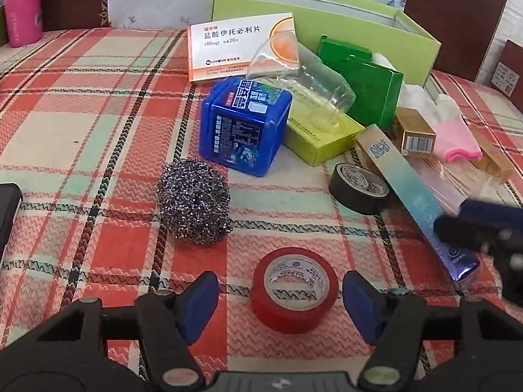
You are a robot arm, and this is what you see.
Which of the steel scourer or the red tape roll would a wiper moving downward from the image's top border reach sooner?

the steel scourer

A horizontal line sweeps up the photo from the bottom edge. Which of the red tape roll or the steel scourer does it touch first?

the red tape roll

Sweeping a sheet leftward across the whole view, which ends up covered last: the red tape roll or the steel scourer?

the steel scourer

Which would survive longer if the image were gradually cropped from the left: the steel scourer or the red tape roll?

the red tape roll

